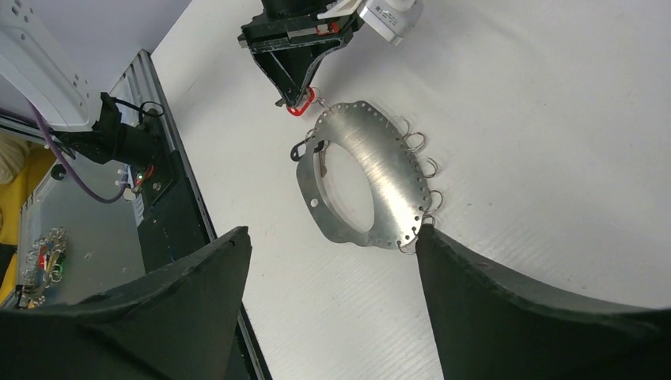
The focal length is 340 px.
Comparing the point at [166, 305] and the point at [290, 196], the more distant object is the point at [290, 196].
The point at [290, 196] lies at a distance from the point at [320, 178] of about 0.045 m.
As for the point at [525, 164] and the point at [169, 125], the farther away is the point at [169, 125].
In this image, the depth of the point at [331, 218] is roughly 0.361 m.
